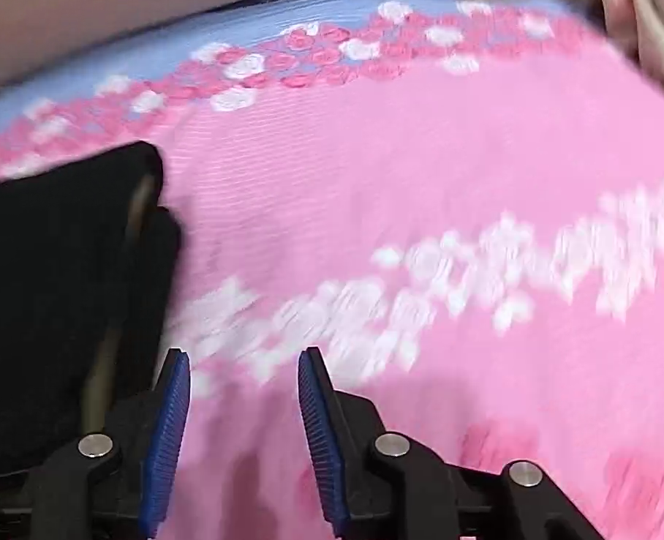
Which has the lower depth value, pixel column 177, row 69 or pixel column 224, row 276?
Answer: pixel column 224, row 276
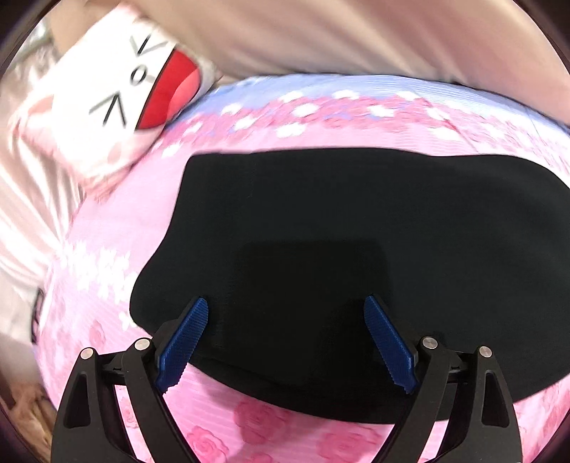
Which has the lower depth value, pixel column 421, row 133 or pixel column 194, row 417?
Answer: pixel column 194, row 417
